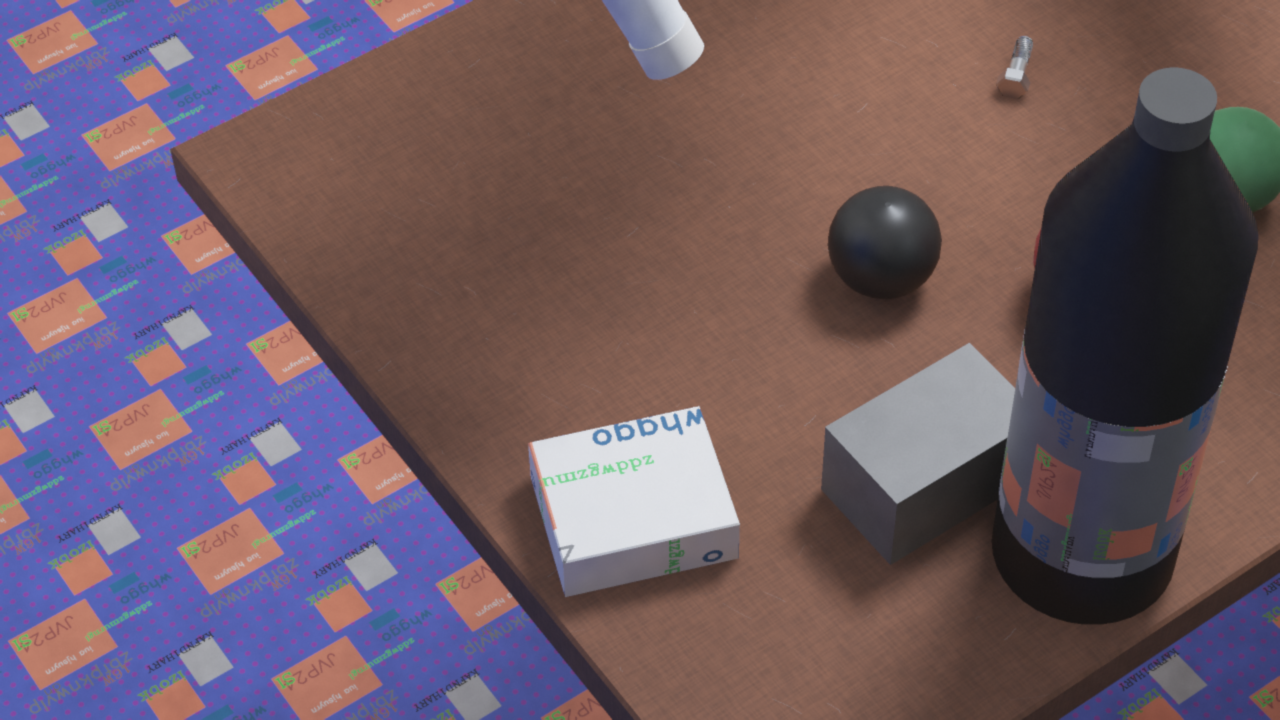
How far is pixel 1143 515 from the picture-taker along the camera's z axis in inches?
46.13

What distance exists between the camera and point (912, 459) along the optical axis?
4.060 feet

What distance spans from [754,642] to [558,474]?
123 mm

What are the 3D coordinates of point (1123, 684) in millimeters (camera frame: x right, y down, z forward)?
(385, 259, 2101)

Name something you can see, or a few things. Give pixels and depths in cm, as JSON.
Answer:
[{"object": "block", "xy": [921, 453], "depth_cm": 124.0}, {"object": "box", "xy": [633, 501], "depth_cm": 125.1}]

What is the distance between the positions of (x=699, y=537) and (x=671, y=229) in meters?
0.217

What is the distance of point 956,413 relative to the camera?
1.254 metres

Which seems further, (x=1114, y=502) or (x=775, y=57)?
(x=775, y=57)

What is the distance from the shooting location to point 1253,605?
214.6cm

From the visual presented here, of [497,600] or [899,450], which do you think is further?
[497,600]

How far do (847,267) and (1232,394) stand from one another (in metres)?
0.203

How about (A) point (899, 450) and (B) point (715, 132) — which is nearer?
(A) point (899, 450)

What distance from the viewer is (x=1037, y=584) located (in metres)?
1.230

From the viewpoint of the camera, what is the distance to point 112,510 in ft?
7.284

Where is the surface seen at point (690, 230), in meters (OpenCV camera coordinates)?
(0.027, -0.069, 1.395)

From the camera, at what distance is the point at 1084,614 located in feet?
4.045

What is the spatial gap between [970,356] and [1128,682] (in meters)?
0.897

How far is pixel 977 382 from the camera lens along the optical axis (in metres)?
1.265
